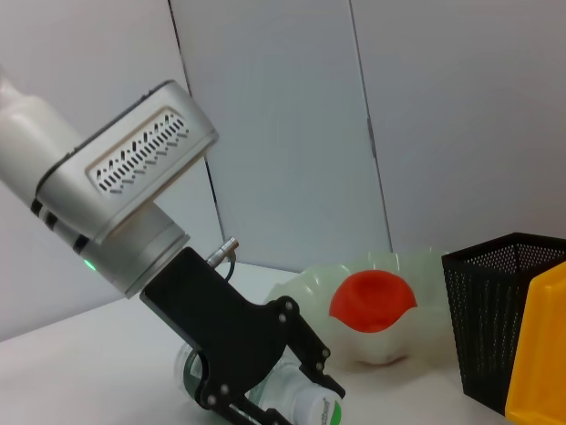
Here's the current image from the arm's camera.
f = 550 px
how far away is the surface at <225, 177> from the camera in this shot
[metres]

approx. 0.932m

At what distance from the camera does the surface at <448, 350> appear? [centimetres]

approx. 48.9cm

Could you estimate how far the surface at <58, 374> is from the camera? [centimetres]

approx. 63.9cm

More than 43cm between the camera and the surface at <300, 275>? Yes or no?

yes

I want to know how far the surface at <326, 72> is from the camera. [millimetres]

approx. 675mm

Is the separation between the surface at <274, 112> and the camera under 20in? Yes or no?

no

